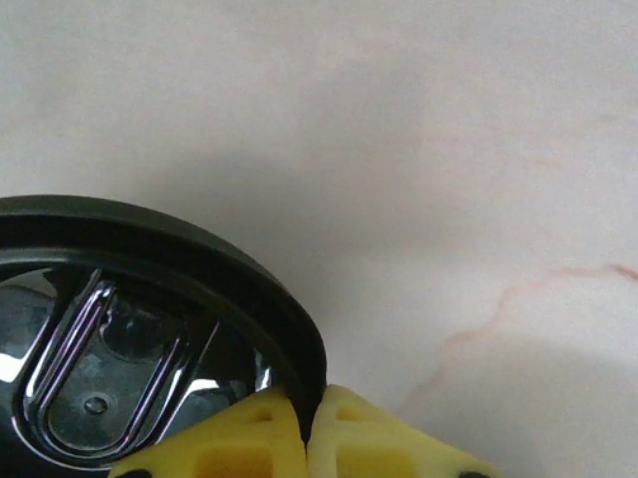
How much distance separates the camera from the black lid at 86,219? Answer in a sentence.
The camera sees the black lid at 86,219 at a depth of 2.6 in.
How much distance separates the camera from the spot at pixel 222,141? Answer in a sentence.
The camera sees the spot at pixel 222,141 at a depth of 4.6 in.
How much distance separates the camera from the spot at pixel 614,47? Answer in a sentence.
The camera sees the spot at pixel 614,47 at a depth of 4.2 in.
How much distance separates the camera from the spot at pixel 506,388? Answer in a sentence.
The camera sees the spot at pixel 506,388 at a depth of 5.0 in.
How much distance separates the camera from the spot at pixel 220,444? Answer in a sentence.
The camera sees the spot at pixel 220,444 at a depth of 2.8 in.
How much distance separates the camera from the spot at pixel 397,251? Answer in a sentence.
The camera sees the spot at pixel 397,251 at a depth of 4.8 in.
